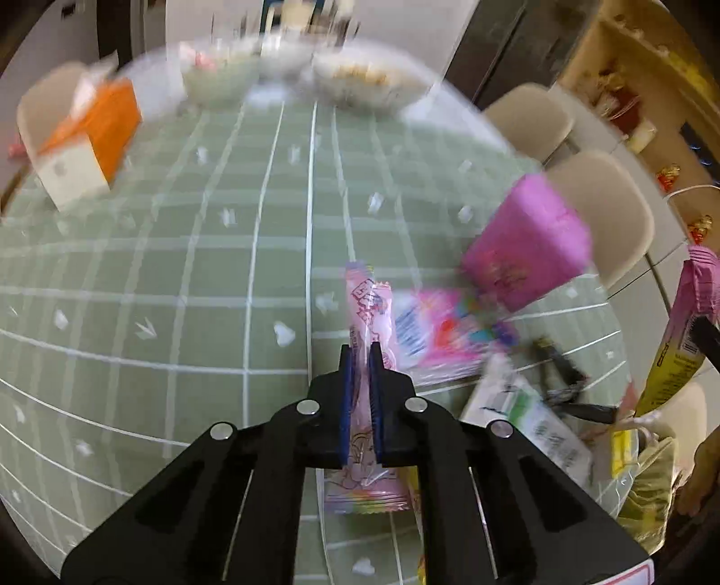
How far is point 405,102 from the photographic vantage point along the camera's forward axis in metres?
0.307

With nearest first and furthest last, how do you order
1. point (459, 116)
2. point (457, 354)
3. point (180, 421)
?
point (180, 421)
point (457, 354)
point (459, 116)

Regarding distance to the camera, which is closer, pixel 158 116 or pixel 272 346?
pixel 272 346

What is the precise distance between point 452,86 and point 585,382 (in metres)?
1.838

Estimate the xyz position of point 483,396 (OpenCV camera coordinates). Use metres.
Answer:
(0.080, 0.069, 0.152)

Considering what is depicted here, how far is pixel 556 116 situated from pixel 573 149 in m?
0.142

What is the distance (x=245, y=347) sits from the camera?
15.8 cm

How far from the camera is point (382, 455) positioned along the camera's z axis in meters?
0.066

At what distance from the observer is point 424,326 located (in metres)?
0.182

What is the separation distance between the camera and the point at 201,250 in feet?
0.594

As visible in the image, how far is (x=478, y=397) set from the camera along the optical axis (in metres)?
0.153

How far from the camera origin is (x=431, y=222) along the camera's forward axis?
250mm

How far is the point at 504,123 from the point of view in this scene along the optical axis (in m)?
0.893

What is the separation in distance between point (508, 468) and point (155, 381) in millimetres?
182

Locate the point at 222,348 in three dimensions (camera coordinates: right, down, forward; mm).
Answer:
(-83, 38, 154)

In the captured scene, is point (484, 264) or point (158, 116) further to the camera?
point (158, 116)

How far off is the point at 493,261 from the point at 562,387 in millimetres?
145

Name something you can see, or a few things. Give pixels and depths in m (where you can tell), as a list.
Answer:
- desk (180, 270): 0.170 m
- pale pink wrapper (367, 311)
- pink box (527, 243): 0.166 m
